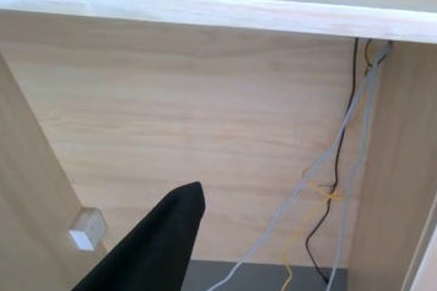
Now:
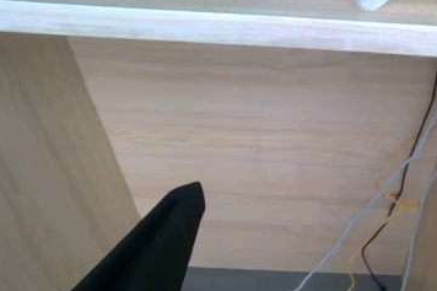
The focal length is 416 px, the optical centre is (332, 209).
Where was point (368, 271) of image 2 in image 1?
[312, 264]
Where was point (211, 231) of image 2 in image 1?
hidden
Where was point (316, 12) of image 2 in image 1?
out of view
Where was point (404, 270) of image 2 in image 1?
[347, 263]
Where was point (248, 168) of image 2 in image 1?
[182, 157]
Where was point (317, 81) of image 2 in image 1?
[239, 69]
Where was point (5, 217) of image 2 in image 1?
out of view
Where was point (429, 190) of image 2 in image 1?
[362, 183]
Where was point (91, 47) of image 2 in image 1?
[10, 28]
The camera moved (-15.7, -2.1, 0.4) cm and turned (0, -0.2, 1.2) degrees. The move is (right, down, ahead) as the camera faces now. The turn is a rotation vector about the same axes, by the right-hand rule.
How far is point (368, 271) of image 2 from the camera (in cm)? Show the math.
Match in image 1: (312, 264)
Lens distortion: small
Corrected for the turn = (312, 264) rotated by (0, 0.2, -1.2) degrees = (315, 264)
Disparity in x = 315 - 368 = -53 px
Pixels from centre = 315 - 332 = -17 px
Depth = (focal length * move right - pixels from centre * move ahead) / disparity = (416 * (-15.7) - (-17) * 0.4) / (-53) = (-6531.2 - (-6.8)) / (-53) = -6524.4 / (-53) = 123.1 cm
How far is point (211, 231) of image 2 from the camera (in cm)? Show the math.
Match in image 1: hidden, so can't triangulate
Estimated depth: about 114.5 cm
